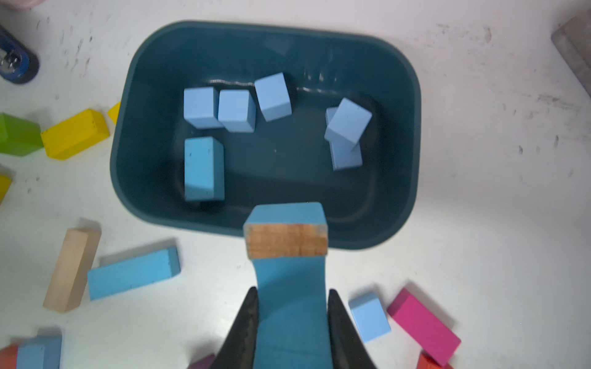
For a loop over y counting down from height-1 in top-left-origin pixel coordinates, which is reached first, the notched blue block at x=150, y=268 or the yellow block at x=78, y=132?
Answer:
the notched blue block
If you stood behind the camera looking the way it points, which hand would be on the side of the notched blue block at x=150, y=268: right or left?
Answer:
left
